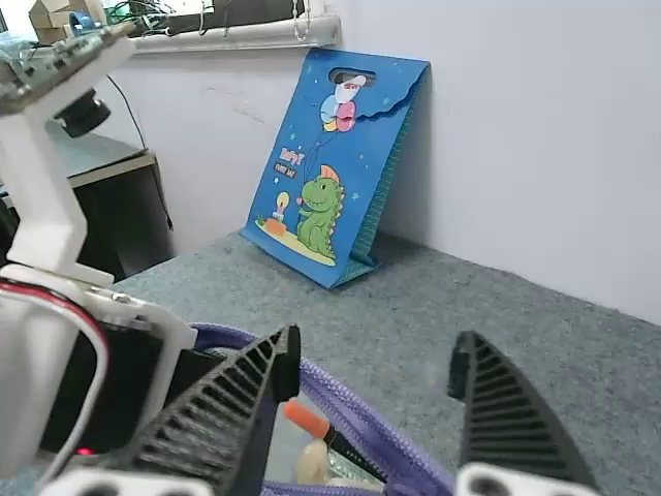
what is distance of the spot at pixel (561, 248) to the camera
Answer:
18.5 inches
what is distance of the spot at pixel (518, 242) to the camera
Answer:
19.8 inches
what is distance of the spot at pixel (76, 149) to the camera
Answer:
45.1 inches
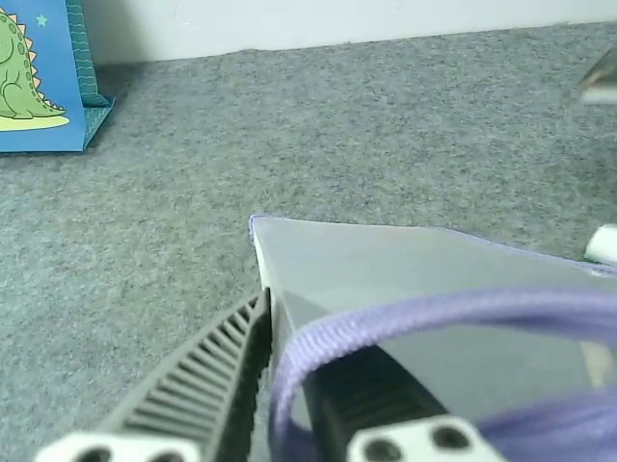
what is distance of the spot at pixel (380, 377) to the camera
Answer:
3.7 inches
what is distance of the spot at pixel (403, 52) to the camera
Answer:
17.5 inches
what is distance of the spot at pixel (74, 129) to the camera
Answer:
15.2 inches
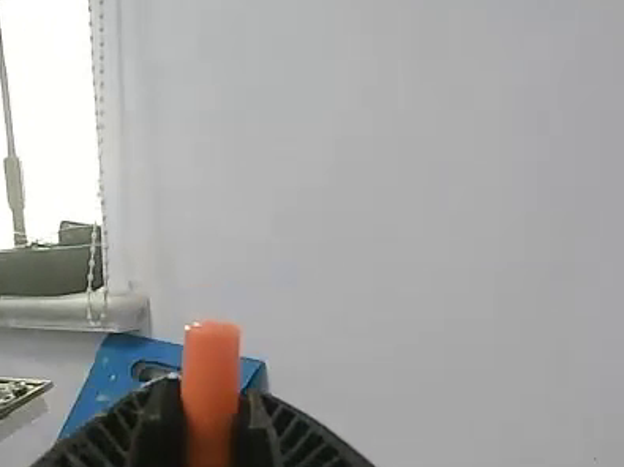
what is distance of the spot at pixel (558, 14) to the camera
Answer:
17.5 inches
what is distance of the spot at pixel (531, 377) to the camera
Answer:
17.8 inches
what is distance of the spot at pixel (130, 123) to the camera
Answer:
25.7 inches
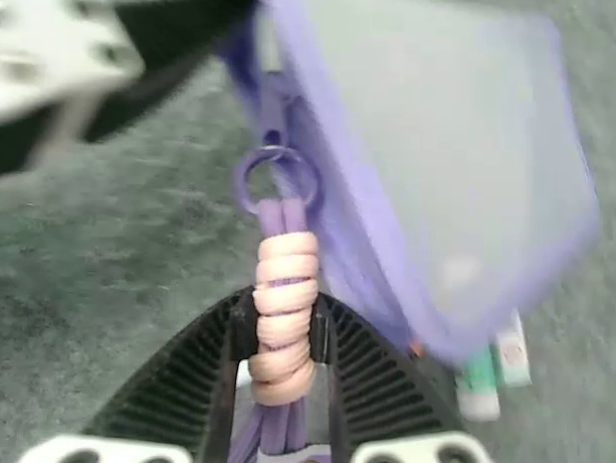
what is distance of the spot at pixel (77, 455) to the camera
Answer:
2.8 inches
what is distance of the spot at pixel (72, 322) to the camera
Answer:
8.3 inches
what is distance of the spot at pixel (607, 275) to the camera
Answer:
10.3 inches
